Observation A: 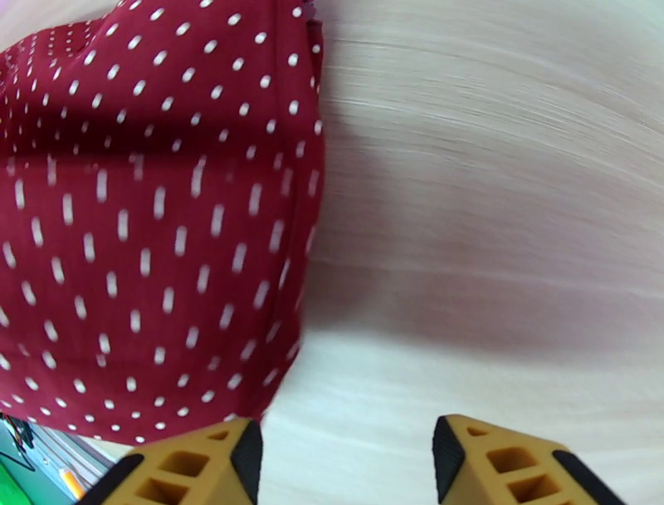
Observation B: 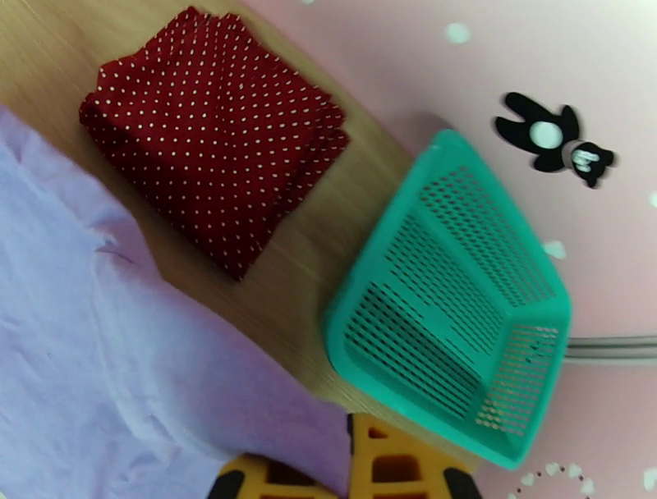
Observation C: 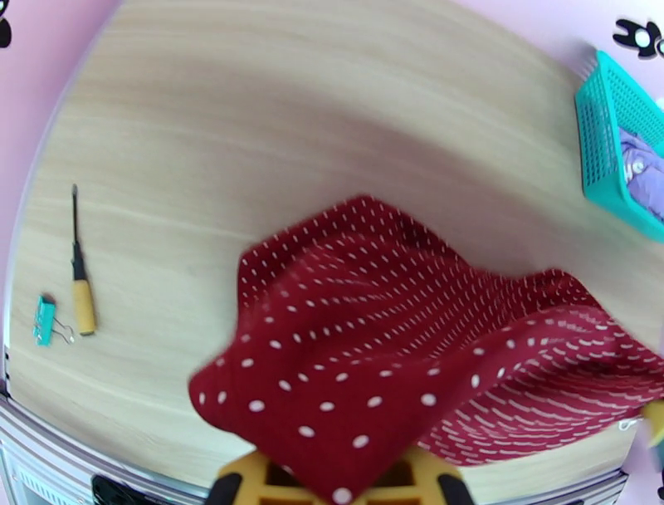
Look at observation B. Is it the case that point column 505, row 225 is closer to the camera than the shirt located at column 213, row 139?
No
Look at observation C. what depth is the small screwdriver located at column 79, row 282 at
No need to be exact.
Approximately 27 cm.
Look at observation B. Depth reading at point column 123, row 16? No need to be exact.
Close to 26 cm.
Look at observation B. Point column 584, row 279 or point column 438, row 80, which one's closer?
Point column 438, row 80 is closer to the camera.
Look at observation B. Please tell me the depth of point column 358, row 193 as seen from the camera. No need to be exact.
Depth: 38 cm.
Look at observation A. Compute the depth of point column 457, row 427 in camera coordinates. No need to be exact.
It's roughly 8 cm from the lens.
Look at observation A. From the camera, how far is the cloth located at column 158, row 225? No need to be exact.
That's 10 cm.
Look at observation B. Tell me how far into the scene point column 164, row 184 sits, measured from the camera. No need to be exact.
Approximately 25 cm.
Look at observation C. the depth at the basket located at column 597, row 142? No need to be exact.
Maybe 36 cm.
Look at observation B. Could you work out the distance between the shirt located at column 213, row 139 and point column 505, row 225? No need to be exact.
Somewhere around 33 cm.
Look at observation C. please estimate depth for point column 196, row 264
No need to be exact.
Approximately 31 cm.
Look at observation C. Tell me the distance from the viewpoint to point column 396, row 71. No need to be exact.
It's about 36 cm away.
